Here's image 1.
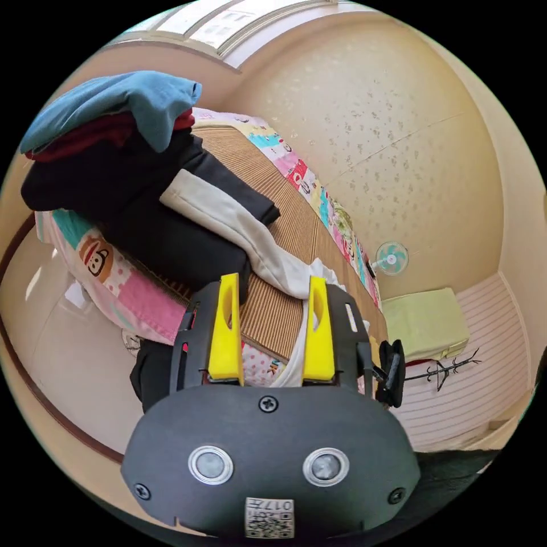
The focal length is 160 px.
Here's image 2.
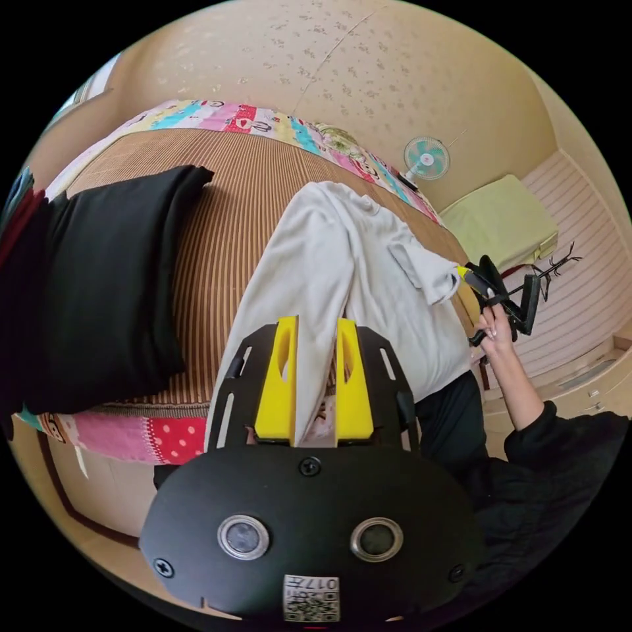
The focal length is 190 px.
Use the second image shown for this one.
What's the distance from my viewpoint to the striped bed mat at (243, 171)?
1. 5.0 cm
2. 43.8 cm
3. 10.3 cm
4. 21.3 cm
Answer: 2. 43.8 cm
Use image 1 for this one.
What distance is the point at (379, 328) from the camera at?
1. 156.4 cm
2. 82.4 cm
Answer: 1. 156.4 cm
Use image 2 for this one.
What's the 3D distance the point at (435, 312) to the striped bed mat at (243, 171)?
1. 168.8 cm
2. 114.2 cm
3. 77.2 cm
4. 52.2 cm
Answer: 3. 77.2 cm
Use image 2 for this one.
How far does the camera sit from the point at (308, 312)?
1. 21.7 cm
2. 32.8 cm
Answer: 2. 32.8 cm
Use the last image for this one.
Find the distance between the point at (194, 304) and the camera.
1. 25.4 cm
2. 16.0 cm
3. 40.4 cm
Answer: 1. 25.4 cm
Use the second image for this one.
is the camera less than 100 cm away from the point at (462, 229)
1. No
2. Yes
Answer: 1. No
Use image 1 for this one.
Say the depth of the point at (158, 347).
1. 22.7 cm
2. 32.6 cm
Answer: 2. 32.6 cm
